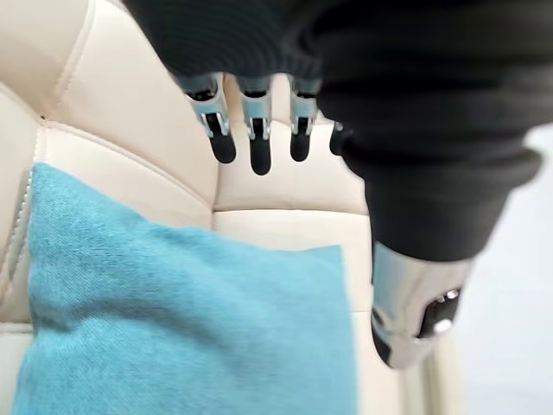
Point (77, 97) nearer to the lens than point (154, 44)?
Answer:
No.
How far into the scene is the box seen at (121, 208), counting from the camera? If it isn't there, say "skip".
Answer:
skip
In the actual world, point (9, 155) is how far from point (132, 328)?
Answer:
Roughly 172 mm.
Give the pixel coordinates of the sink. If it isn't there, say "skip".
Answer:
skip
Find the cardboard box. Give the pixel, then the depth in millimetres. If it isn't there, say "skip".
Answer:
skip
